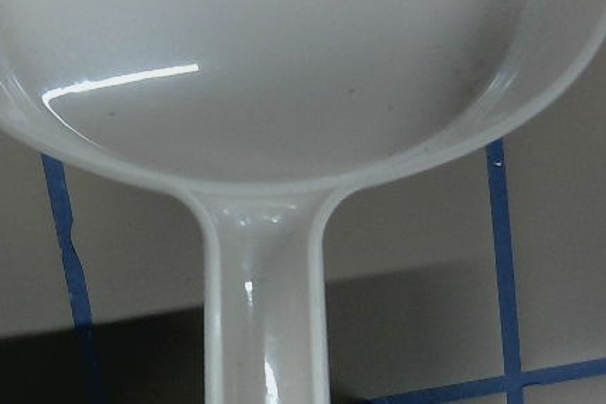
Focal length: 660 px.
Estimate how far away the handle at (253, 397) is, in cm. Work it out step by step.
Real span ≈ 3.1 cm
Endpoints: (205, 398), (328, 396)
Apparent span = sqrt((328 - 205)^2 + (398 - 396)^2) = 123 px
Depth = focal length * real span / apparent span = 660 * 3.1 / 123 = 16.6 cm
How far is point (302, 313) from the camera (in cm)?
17.2
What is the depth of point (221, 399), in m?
0.165
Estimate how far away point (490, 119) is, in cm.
21.8
